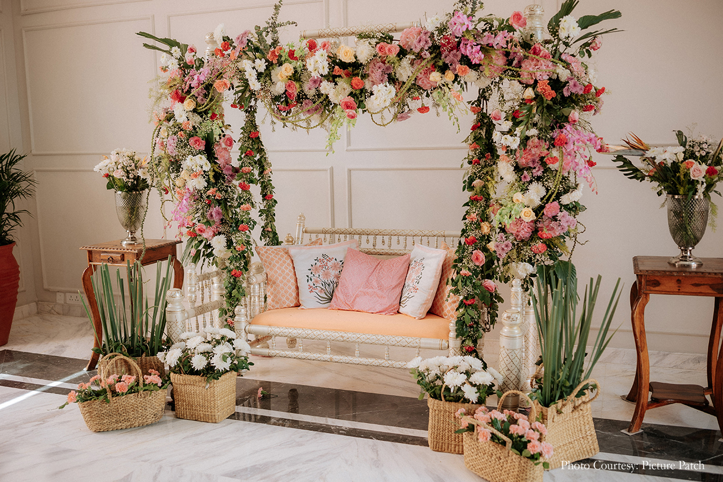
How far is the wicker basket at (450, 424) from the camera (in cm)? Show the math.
Endpoints: (455, 402), (455, 453)
Real size ≈ 27.1 cm
Size in the image = 453 − 402 = 51 px
Focal length ≈ 540 px
Distance from the camera = focal length × real size / size in the image = 540 × 27.1 / 51 = 286.9 cm
